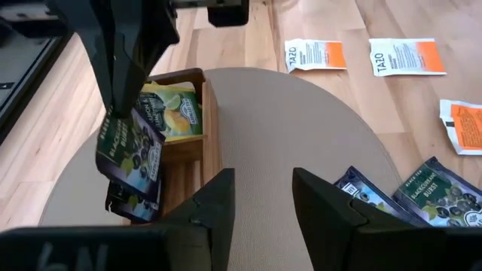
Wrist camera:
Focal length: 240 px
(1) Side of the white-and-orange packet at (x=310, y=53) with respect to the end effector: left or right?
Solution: right
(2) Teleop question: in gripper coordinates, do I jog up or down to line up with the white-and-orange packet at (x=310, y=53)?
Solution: up
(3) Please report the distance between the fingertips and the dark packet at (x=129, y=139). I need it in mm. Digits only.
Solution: 106
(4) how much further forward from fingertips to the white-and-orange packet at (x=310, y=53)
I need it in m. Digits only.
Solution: 0.268
